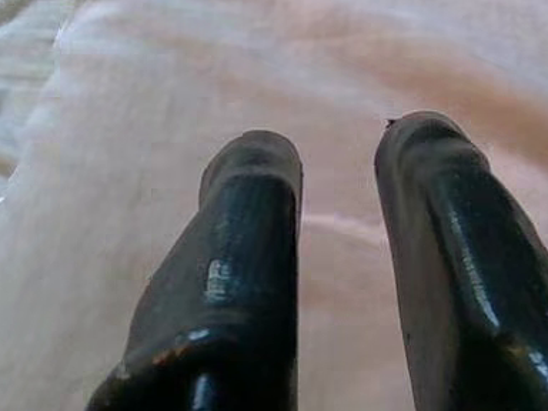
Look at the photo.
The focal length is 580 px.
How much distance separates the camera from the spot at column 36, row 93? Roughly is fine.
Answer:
26 centimeters
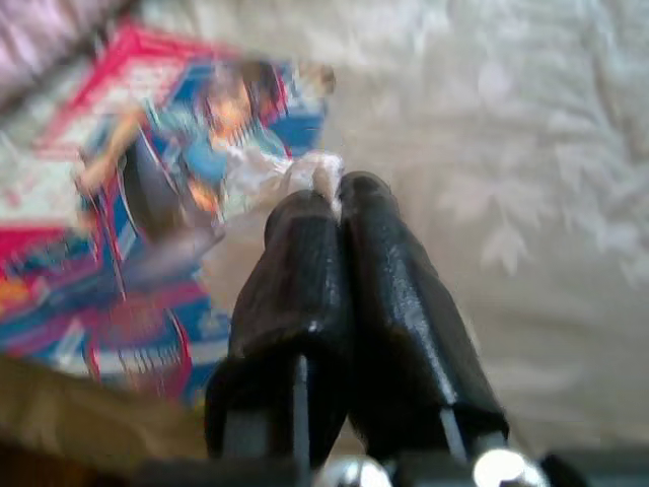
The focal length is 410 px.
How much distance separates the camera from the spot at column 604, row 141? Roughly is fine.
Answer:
29 centimeters
